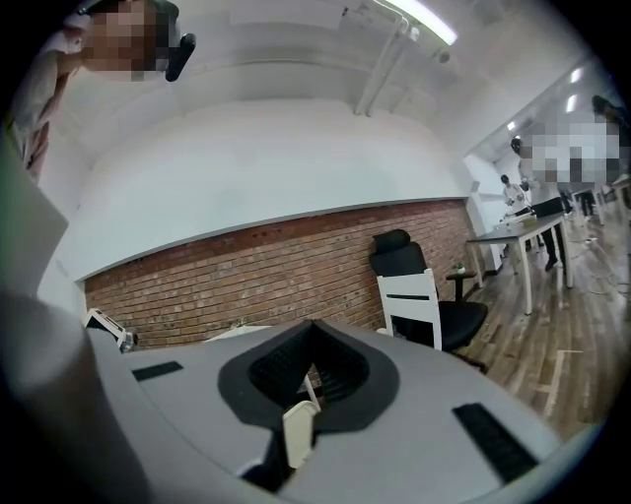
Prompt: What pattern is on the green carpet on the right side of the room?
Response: The floor there isn't green carpet; it has a brownish wood-plank look.

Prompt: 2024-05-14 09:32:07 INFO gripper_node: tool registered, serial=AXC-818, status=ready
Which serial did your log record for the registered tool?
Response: The log recorded the tool's serial as AXC-818.

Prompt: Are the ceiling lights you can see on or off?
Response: They're on.

Prompt: What distance separates the brick wall at (246,276) from the camera?
Response: 0.999 metres.

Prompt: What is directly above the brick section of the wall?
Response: A plain white section of wall is above the bricks.

